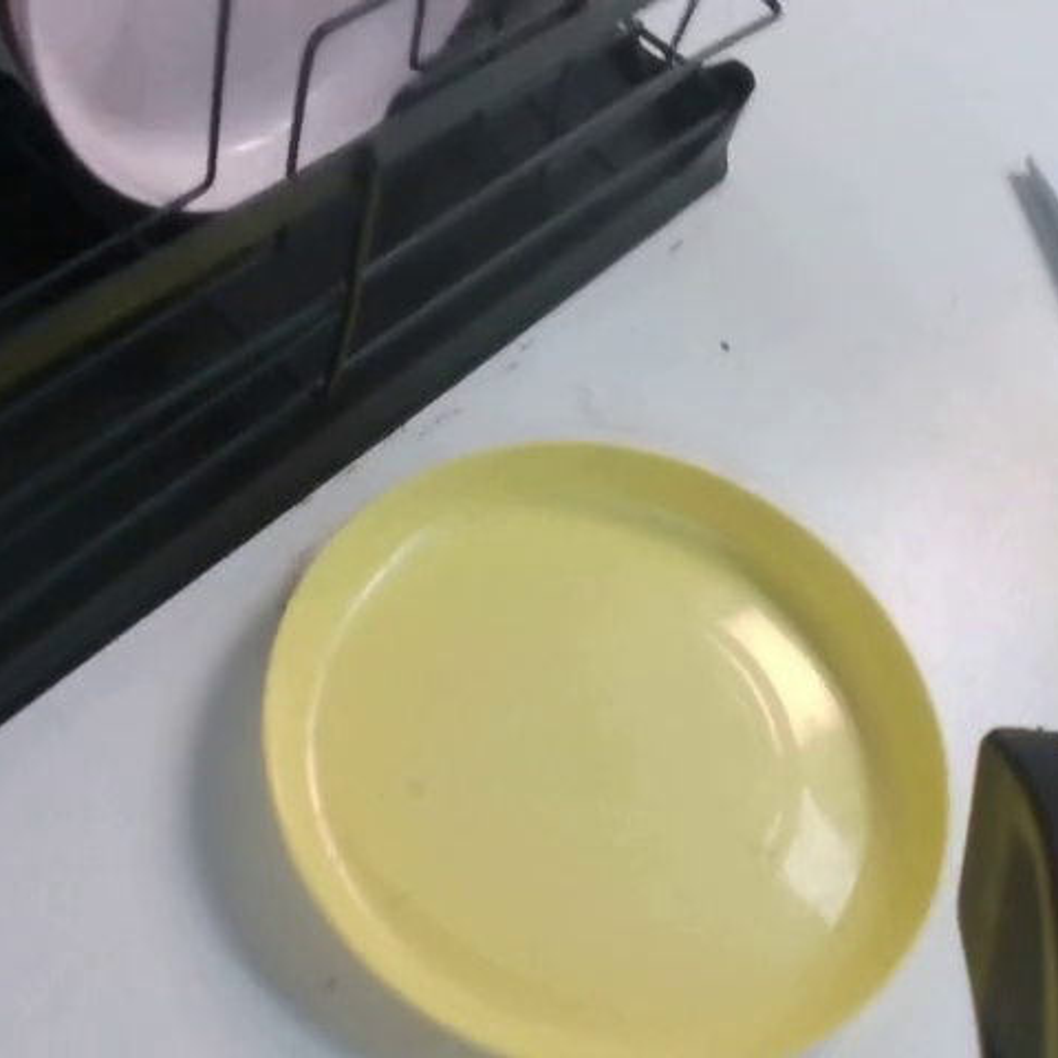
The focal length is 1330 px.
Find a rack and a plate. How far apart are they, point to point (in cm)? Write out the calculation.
Rack: at (206, 441), depth ≈ 37.6 cm
Plate: at (600, 739), depth ≈ 35.8 cm
Gap in the image plane ≈ 13.7 cm
Depth gap = 37.6 - 35.8 = 1.8 cm
Straight-line distance = sqrt(gap in the image plane^2 + depth gap^2) = sqrt(13.7^2 + 1.8^2) = 13.8 cm
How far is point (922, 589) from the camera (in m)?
0.411
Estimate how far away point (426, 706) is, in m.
0.356
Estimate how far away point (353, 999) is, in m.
0.319
